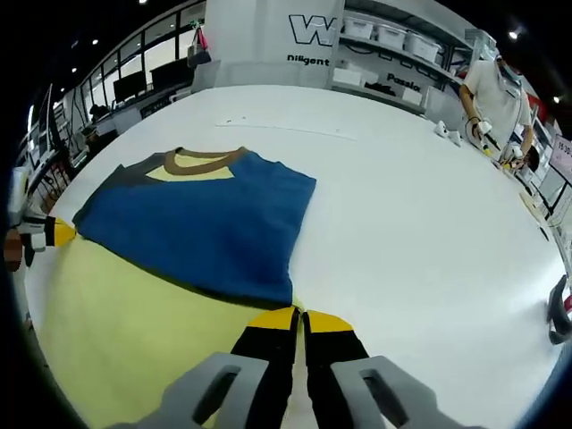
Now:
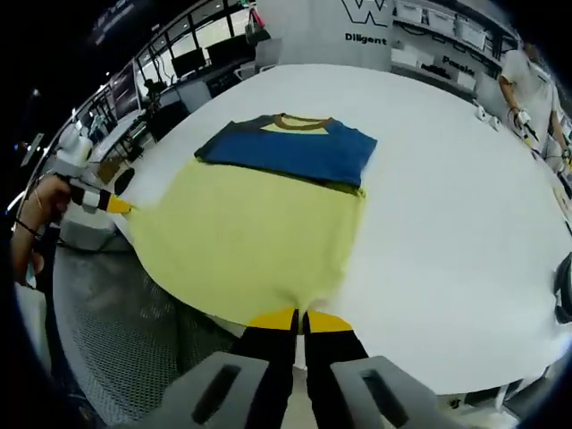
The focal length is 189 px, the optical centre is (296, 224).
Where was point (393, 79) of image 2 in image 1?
[333, 96]
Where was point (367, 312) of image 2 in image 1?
out of view
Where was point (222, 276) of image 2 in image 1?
out of view
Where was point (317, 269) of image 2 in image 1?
out of view
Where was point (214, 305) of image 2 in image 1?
out of view
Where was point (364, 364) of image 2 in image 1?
on the gripper
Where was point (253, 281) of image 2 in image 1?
out of view
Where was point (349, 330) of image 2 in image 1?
on the gripper
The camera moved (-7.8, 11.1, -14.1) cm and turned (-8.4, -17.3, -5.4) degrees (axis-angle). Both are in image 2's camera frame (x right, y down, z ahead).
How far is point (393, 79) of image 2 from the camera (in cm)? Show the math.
In image 1: (333, 96)
Lens distortion: too large to triangulate
Depth ≈ 59.4 cm
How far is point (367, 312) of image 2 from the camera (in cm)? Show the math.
In image 1: out of view, so can't triangulate
Depth ≈ 17.2 cm
